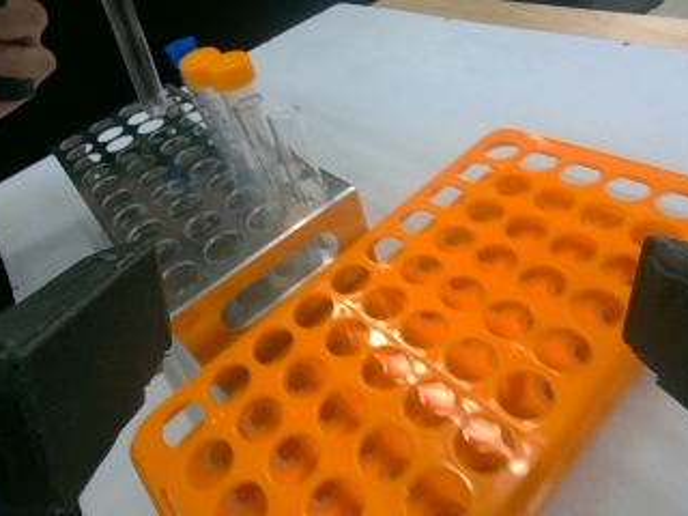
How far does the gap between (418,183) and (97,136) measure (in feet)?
0.74

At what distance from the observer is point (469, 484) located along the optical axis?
138mm

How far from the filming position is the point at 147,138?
0.31 metres

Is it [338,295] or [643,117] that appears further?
[643,117]

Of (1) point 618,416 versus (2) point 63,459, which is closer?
(2) point 63,459

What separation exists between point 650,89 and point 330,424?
0.34 metres

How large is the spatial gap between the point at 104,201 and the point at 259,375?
150 mm

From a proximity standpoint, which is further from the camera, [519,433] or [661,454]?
[661,454]

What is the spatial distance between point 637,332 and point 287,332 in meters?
0.14

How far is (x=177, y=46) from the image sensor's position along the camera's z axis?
25.0 cm

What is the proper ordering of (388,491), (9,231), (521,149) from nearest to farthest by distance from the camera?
(388,491) < (521,149) < (9,231)

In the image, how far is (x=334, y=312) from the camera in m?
0.20

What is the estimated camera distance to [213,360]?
19.7 cm

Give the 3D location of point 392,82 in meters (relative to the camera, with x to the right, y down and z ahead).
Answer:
(0.046, -0.166, 0.439)

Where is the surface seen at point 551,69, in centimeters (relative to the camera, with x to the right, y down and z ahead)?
(17.6, -15.9, 38.6)

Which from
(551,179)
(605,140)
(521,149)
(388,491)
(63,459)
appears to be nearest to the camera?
(63,459)

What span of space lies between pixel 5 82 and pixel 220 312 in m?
0.21

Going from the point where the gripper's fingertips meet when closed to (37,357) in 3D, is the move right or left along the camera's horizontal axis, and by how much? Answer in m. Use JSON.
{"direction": "left", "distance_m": 0.051}

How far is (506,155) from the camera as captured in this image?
274mm

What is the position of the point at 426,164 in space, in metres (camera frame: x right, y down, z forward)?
(0.060, -0.067, 0.334)

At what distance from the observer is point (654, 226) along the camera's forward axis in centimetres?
18.7

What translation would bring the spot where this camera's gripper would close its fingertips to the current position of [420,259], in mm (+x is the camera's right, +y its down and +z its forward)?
(21, -6, 98)

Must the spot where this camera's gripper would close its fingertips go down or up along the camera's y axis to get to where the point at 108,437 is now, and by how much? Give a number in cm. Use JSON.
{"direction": "down", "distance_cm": 2.0}

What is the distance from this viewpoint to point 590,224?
0.20 meters

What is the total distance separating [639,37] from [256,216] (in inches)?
16.55

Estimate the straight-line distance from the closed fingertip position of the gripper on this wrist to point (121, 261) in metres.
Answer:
0.06

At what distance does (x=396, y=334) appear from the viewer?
0.599 ft
